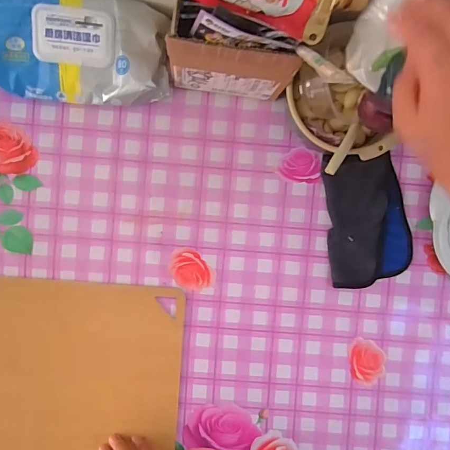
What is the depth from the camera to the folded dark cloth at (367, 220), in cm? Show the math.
Edge pixels: (352, 155), (363, 288)
Real span across the line of sight ≈ 19.1 cm
Span in pixels = sqrt((363 - 352)^2 + (288 - 155)^2) = 133 px
Focal length ≈ 370 px
Distance from the camera = focal length * real span / span in pixels = 370 * 19.1 / 133 = 53.1 cm
